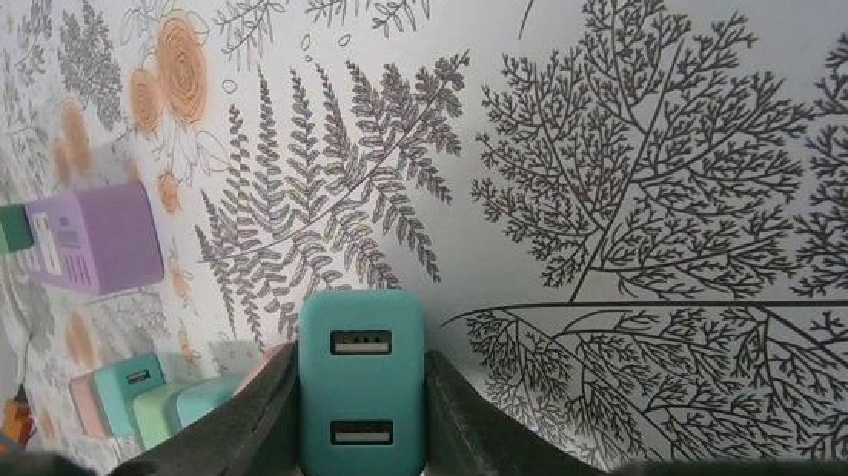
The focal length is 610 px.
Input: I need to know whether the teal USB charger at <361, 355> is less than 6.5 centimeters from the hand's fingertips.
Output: yes
